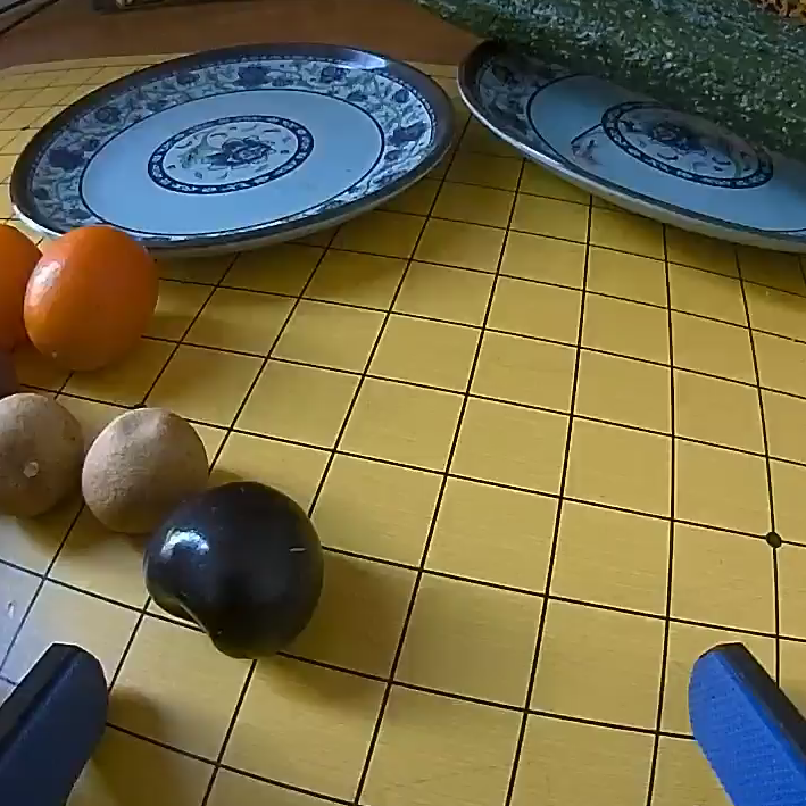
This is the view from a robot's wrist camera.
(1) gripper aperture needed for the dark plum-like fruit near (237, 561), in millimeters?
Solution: 27 mm or so.
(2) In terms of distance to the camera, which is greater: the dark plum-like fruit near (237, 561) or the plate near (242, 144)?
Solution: the plate
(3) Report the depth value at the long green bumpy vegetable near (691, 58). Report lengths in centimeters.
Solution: Its depth is about 19.0 cm.
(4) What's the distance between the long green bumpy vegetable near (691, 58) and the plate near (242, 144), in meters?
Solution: It comes to 0.155 m.
